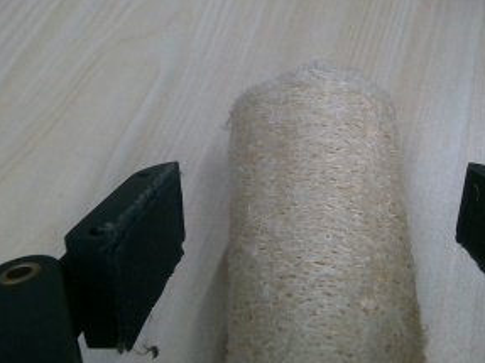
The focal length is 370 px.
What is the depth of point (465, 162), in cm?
13.6
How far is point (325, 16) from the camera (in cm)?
16.2
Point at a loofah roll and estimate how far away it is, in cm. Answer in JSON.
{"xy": [321, 306], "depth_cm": 7.4}
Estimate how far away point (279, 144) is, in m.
0.088
